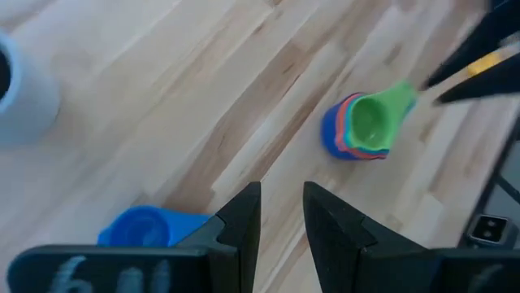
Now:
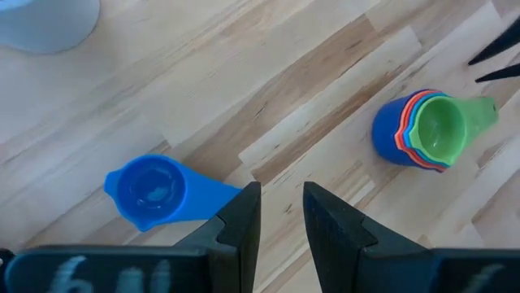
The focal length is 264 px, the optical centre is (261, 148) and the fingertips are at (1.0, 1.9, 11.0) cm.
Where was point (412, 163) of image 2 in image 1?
[358, 159]
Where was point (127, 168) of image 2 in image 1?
[116, 223]
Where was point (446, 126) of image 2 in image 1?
[378, 117]
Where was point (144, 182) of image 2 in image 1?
[134, 232]
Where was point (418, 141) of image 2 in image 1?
[356, 139]
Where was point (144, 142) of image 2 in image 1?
[125, 197]
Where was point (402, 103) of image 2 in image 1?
[336, 110]
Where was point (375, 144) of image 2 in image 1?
[327, 147]
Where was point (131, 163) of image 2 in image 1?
[118, 218]
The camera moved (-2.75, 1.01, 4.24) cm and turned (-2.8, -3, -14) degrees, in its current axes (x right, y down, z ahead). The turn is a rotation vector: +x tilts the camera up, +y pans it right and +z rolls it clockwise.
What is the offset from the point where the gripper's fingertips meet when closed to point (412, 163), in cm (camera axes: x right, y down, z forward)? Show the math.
Match in image 1: (358, 159)
Lens distortion: small
With the camera's turn undone = (358, 159) rotated by (2.8, 3, 14) degrees = (369, 172)
Shift in x = 369 − 412 = -43 px
Pixels from centre = 369 − 261 = 108 px
Depth = (focal length × move right − pixels from centre × move ahead) ÷ shift = (264 × (-2.75) − 108 × 4.24) ÷ (-43) = (-726 − 457.92) ÷ (-43) = -1183.92 ÷ (-43) = 27.5 cm
Right of the camera = (x − centre x) × depth ÷ focal length = (412 − 261) × 27.5 ÷ 264 = 15.7 cm
Down from the camera = (y − centre y) × depth ÷ focal length = (163 − 148) × 27.5 ÷ 264 = 1.6 cm
Offset = (right, down, depth) − fingertips = (15.7, 1.6, 27.5) − (1.0, 1.9, 11.0) = (14.7, -0.3, 16.5) cm
If I closed now, would that point be between the fingertips? no
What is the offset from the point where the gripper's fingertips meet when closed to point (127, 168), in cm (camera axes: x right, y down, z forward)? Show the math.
Match in image 1: (116, 223)
Lens distortion: small
With the camera's turn undone = (116, 223) rotated by (2.8, 3, 14) degrees = (123, 173)
Shift in y = 173 − 168 = 5 px, too small to triangulate
Depth by eye ≈ 21.9 cm
Right of the camera = (x − centre x) × depth ÷ focal length = (127 − 261) × 21.9 ÷ 264 = -11.1 cm
Down from the camera = (y − centre y) × depth ÷ focal length = (168 − 148) × 21.9 ÷ 264 = 1.7 cm
Offset = (right, down, depth) − fingertips = (-11.1, 1.7, 21.9) − (1.0, 1.9, 11.0) = (-12.1, -0.2, 10.9) cm
If I closed now, would that point be between the fingertips? no
